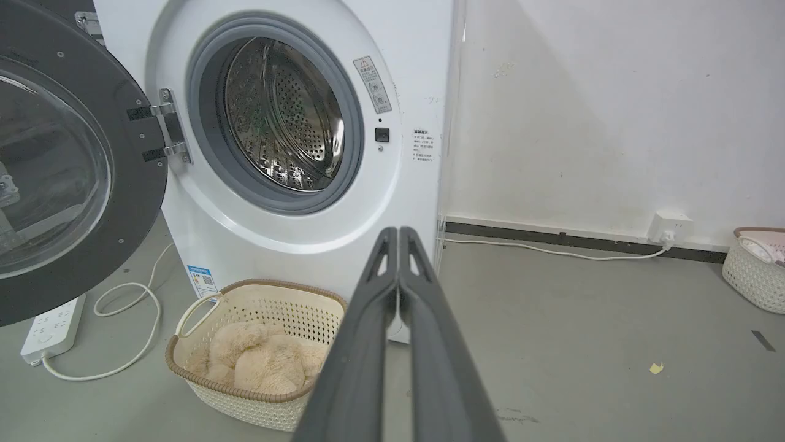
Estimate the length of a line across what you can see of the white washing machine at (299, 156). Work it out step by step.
Actual size: about 57.4 cm
Edges: (62, 156), (445, 156)
Apparent size = 445 - 62 = 383 px
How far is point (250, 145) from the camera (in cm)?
67.9
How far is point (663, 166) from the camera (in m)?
0.851
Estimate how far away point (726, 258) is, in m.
0.861
